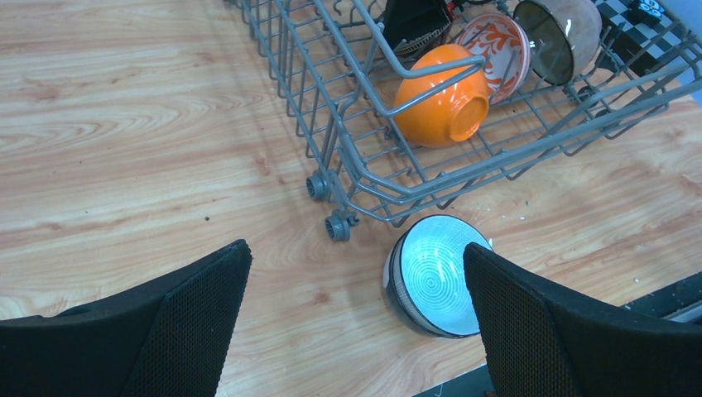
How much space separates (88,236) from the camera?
34.9 cm

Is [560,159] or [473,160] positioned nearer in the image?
[473,160]

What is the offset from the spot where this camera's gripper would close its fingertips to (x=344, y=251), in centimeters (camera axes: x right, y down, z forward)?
(-1.3, 3.5, 24.5)

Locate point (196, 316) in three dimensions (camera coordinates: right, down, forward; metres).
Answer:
(-0.046, 0.033, 0.101)

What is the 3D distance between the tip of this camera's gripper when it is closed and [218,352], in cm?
6.4

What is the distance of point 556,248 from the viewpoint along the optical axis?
1.472 ft

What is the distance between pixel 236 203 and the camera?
0.395 m

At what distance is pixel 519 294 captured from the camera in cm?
9.9

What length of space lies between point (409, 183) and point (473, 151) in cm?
11.5

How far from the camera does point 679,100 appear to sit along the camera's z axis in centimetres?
63.8

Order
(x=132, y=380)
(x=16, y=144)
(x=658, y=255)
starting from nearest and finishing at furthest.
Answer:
1. (x=132, y=380)
2. (x=16, y=144)
3. (x=658, y=255)

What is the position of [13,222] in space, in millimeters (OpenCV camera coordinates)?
(-333, 19, 342)

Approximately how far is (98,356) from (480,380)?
382mm

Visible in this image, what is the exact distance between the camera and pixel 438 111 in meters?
0.363

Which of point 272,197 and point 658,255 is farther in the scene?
point 658,255

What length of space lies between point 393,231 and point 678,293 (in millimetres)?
386

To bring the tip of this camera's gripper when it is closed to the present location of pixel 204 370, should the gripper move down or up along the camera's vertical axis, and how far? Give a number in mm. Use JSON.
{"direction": "down", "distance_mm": 33}

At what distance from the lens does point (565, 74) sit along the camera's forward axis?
18.63 inches

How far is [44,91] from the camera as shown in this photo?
407 mm

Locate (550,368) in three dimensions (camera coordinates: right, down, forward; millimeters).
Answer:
(45, 39, 83)

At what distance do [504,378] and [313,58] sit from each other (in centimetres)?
48.4

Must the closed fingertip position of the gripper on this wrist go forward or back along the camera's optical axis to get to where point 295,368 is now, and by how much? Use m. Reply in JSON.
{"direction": "forward", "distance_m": 0.186}

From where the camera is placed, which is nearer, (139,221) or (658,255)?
(139,221)

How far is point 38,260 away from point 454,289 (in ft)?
1.292

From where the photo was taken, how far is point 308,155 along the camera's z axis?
0.434 metres

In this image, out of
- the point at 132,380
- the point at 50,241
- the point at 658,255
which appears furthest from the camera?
the point at 658,255

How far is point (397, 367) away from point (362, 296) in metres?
0.077
